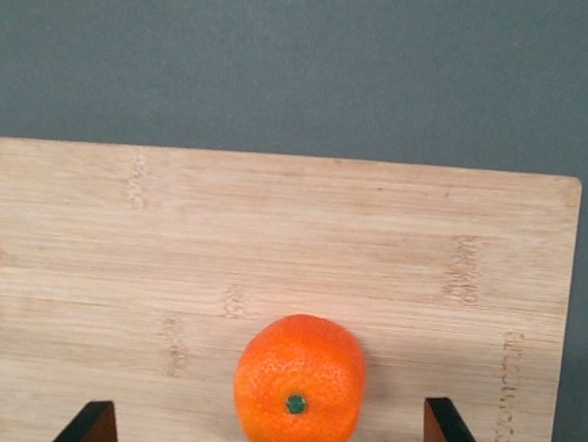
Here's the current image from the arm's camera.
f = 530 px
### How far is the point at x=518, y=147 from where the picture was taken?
28.6 centimeters

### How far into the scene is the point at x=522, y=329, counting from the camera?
27.9 centimeters

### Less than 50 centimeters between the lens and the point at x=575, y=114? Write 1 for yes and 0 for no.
1

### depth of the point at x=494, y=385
28.3 centimeters

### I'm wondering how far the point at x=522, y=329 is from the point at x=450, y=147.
10.6 centimeters

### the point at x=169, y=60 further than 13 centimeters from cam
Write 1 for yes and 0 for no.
1

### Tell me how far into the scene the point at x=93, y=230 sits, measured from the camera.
30.4 centimeters

